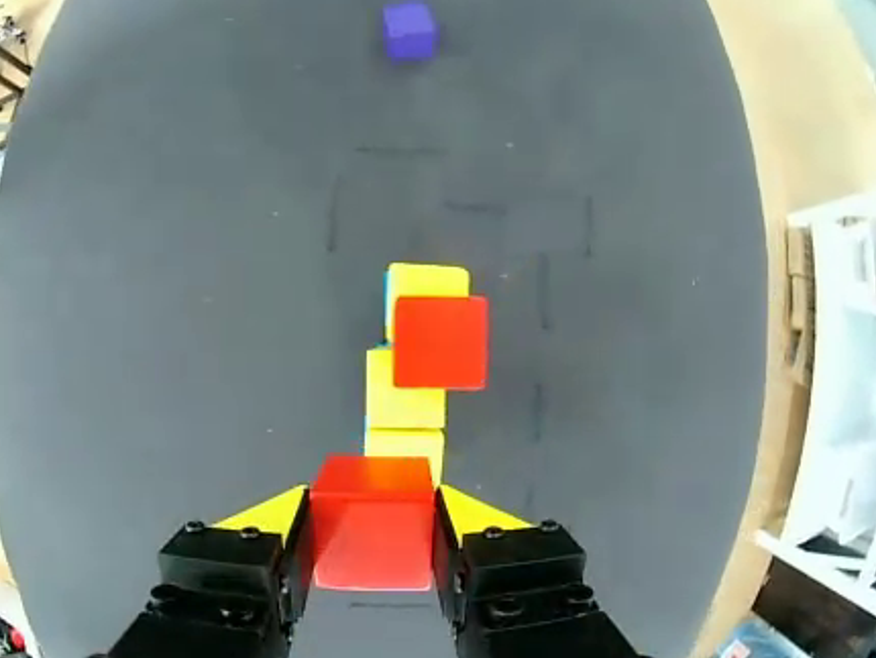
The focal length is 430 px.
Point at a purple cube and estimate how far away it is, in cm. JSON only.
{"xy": [408, 23], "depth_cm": 22.1}
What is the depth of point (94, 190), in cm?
25.6
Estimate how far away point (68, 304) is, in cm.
25.7
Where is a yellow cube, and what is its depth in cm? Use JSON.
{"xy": [412, 443], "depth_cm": 16.5}
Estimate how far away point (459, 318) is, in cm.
13.5
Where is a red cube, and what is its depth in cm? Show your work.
Position in the image: (441, 331)
Edges: (394, 343), (487, 343)
Apparent span = 487 - 394 = 93 px
Real span ≈ 3.0 cm
Distance from the camera = focal length * real span / apparent span = 430 * 3.0 / 93 = 13.9 cm
